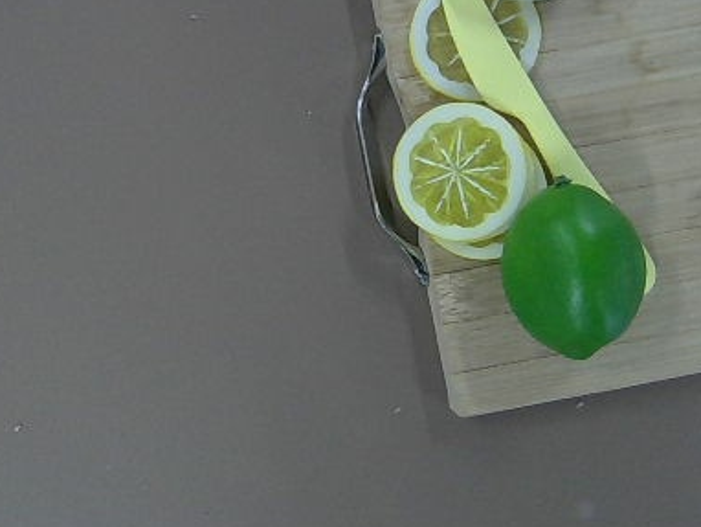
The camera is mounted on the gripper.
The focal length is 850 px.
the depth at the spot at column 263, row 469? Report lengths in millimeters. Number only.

399

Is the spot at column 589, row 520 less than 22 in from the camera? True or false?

True.

